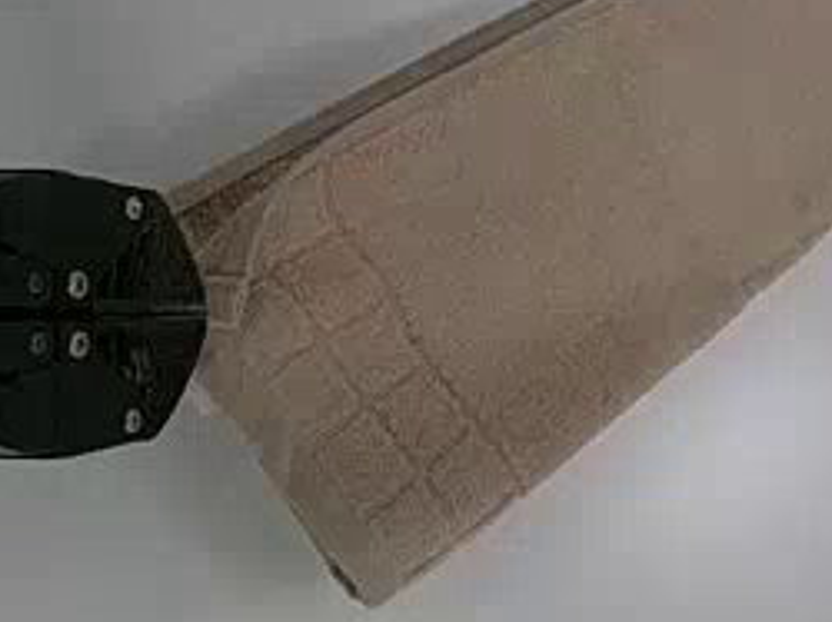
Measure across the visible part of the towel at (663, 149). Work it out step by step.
Real size: about 16.2 cm
Edge pixels: (558, 14), (768, 285)
Size in pixels = sqrt((768 - 558)^2 + (285 - 14)^2) = 343 px
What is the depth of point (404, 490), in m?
0.260
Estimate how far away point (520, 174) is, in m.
0.293
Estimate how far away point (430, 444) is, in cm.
26.7
